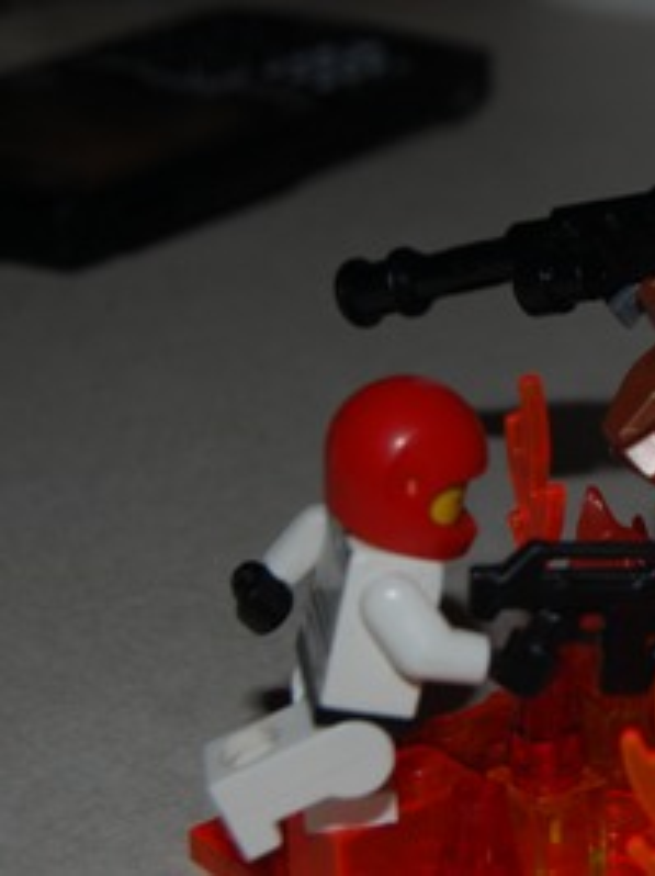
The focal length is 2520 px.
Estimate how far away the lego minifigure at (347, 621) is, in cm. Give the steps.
Opposite edges: (359, 389), (280, 846)
Actual size ~ 3.9 cm
Size in the image = sqrt((359 - 280)**2 + (846 - 389)**2) = 464 px
Distance from the camera = focal length * actual size / size in the image = 2520 * 3.9 / 464 = 21.2 cm
